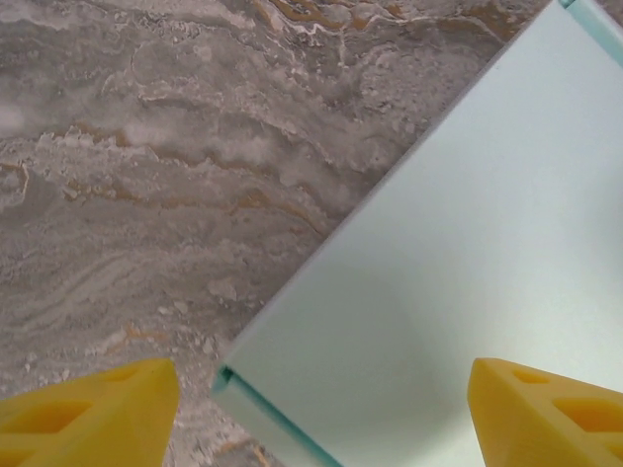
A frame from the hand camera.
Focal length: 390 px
**Find the distance between the paper box at column 461, row 253 and point column 443, row 423. Measure in millimetres. No need to be exact. Format: JSON**
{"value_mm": 46}

**Find the distance between point column 203, row 388 and point column 243, row 182. Measure in millimetres. No need to be exact. Format: JSON**
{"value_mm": 75}

**Find the distance between point column 271, row 44 and point column 557, row 402. Measure in millimetres. No need to be exact. Format: JSON**
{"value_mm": 139}

**Find the distance between point column 181, row 293 and point column 513, row 17. Measure in millimetres. No need to be exact. Format: JSON**
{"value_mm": 169}

**Please report the distance between the lens and point column 557, row 402. Measure in millimetres. No need to be exact. Format: JSON**
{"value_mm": 68}

**From where this photo was taken, how far away is the paper box at column 461, row 253, in millimetres? No need to be exact. Format: JSON**
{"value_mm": 106}

